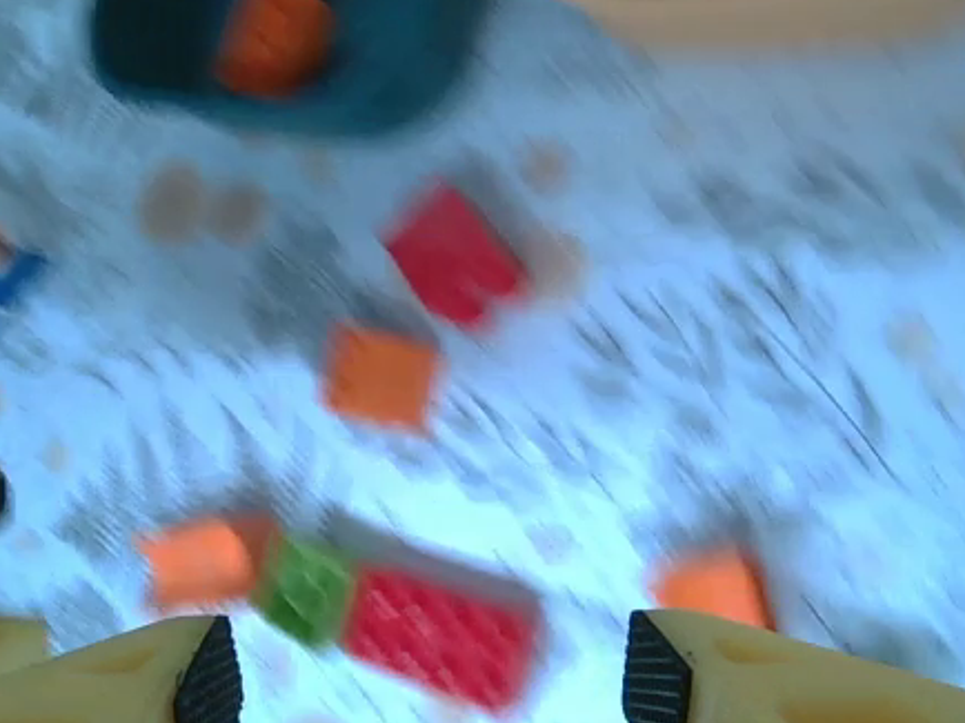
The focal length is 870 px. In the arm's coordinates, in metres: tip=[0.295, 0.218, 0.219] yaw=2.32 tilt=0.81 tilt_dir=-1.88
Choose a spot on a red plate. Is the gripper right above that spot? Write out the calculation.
Red plate: pixel (439, 632)
Going straight down, the gripper lands at: (712, 579)
Offset right in the picture ≈ -0.091 m
Offset up in the picture ≈ -0.017 m
Picture right, in the arm's axes = (cos(yaw), sin(yaw)) = (cos(2.32), sin(2.32)) = (-0.681, 0.732)
Picture up, in the arm's axes = (-sin(yaw), cos(yaw)) = (-0.732, -0.681)
Move = offset right * picture right + offset up * picture up = -0.091 * (-0.681, 0.732) + (-0.017) * (-0.732, -0.681) = (0.074, -0.055) m
Goal = tip + move = (0.295, 0.218) + (0.074, -0.055) = (0.369, 0.163) m
Distance to move = sqrt(0.074^2 + (-0.055)^2) = 0.092 m
Lined up (within 0.02 m)? 0.092 >= 0.02, so no
